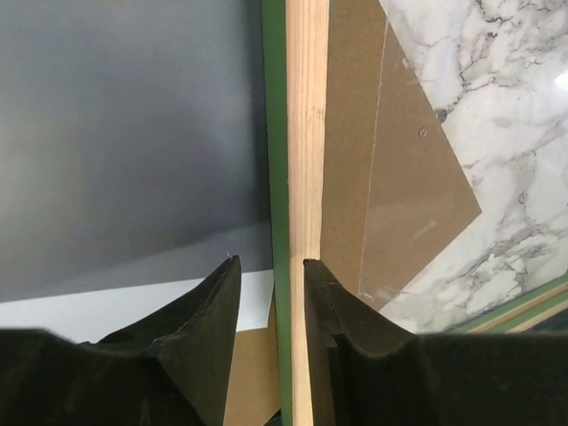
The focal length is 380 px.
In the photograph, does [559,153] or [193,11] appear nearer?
[193,11]

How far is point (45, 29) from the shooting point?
0.109 meters

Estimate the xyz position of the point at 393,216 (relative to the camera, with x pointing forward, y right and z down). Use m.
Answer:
(0.208, 0.061, 0.002)

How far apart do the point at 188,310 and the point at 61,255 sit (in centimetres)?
8.0

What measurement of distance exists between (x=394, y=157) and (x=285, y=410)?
0.177m

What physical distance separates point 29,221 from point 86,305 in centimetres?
4.4

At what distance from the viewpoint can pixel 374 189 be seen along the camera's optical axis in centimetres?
19.1

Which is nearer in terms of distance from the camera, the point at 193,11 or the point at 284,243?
the point at 193,11

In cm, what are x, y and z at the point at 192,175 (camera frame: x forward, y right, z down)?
(14.9, -3.6, -1.5)

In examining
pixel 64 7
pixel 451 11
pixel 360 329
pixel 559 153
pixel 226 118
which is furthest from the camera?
pixel 559 153

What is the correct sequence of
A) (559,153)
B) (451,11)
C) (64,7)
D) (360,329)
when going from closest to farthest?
(360,329), (64,7), (451,11), (559,153)

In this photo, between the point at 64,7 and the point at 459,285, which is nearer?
the point at 64,7

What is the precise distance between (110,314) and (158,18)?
0.120 metres

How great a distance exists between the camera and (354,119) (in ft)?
0.542

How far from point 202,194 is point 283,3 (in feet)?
0.250

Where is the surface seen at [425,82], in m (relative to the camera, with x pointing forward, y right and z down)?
(0.178, 0.068, -0.062)

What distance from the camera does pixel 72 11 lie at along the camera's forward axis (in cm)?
11.0

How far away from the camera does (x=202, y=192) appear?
0.154 meters

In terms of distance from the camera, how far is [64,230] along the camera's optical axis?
0.138 meters

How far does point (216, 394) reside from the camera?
0.292 feet

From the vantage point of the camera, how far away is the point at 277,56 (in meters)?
0.128

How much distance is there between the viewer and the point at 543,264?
1.096 feet

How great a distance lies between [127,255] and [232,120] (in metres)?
0.069
